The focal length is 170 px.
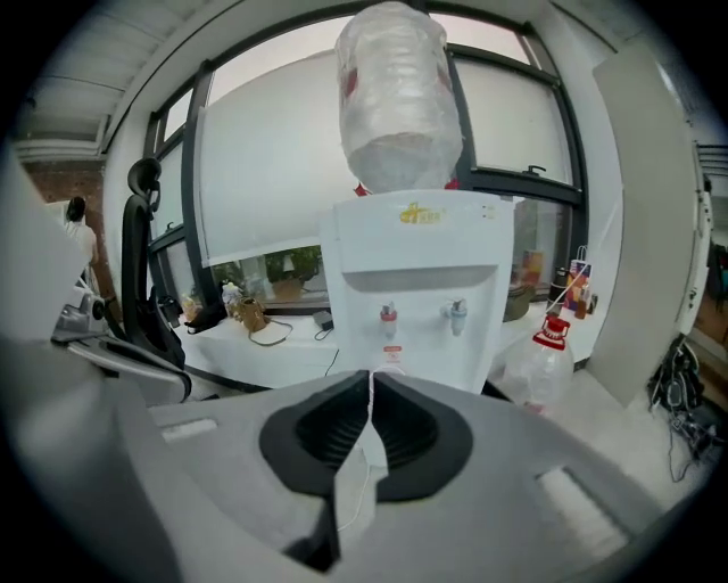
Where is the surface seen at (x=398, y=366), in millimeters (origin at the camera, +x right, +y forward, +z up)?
(66, 338, -161)

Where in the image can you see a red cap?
(553, 326)

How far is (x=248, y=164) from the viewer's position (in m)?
0.785

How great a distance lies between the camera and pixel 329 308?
95.2cm

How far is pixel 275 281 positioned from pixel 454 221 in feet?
3.787

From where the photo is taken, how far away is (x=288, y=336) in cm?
76.9

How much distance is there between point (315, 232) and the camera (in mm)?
890

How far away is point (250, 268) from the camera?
3.524ft

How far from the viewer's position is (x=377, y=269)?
24.8 centimetres

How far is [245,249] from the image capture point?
959 millimetres

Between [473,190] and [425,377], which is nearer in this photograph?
[425,377]

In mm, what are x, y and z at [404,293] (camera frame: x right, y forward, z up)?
(65, 293, -8)

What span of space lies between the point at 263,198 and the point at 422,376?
1.134m

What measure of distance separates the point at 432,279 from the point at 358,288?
123mm

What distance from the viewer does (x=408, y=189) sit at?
27.8cm

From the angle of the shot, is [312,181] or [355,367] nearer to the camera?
[355,367]

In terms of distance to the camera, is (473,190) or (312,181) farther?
(312,181)

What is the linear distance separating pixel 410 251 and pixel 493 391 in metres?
0.723

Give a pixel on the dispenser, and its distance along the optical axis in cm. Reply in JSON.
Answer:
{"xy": [421, 284], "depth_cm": 28.1}
